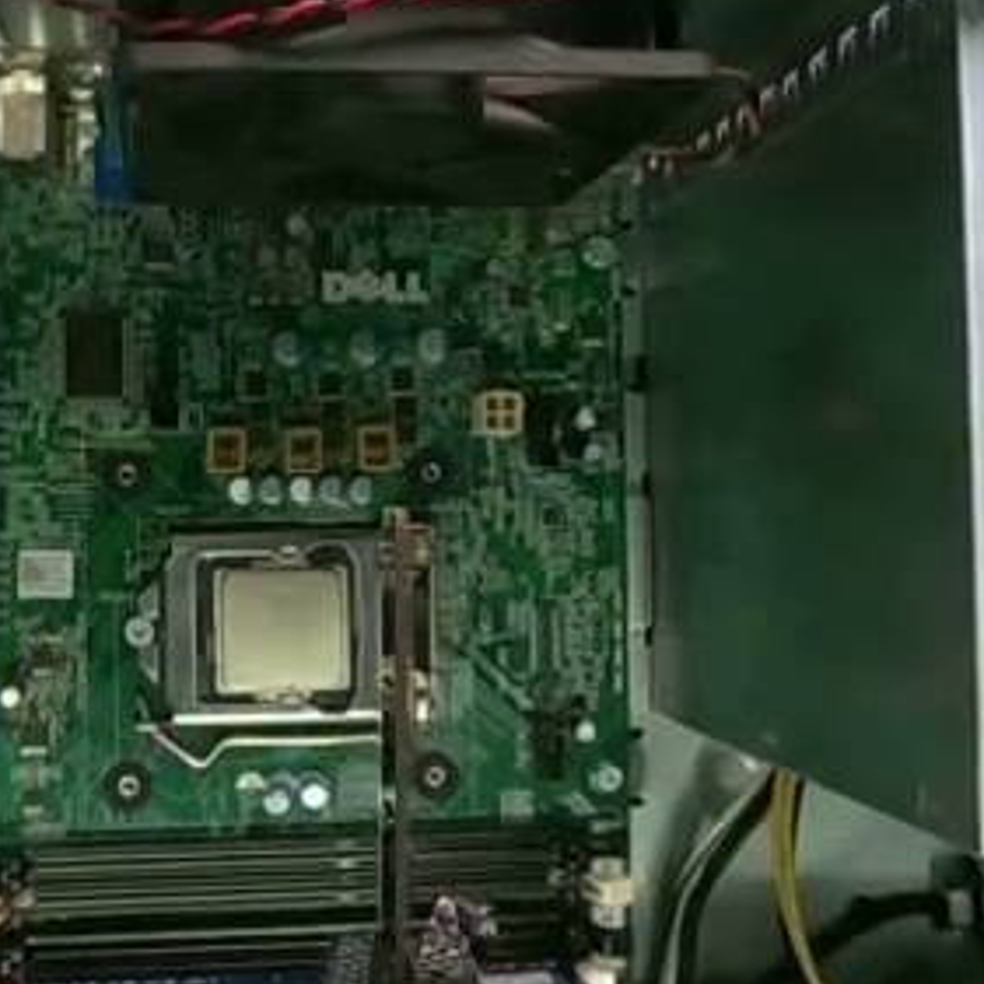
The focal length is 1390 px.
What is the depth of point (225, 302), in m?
0.345
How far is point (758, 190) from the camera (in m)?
0.290
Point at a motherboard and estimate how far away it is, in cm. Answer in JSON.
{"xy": [57, 509], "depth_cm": 33.8}
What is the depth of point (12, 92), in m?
0.315
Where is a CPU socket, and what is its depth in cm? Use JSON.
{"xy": [260, 614], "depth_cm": 33.6}
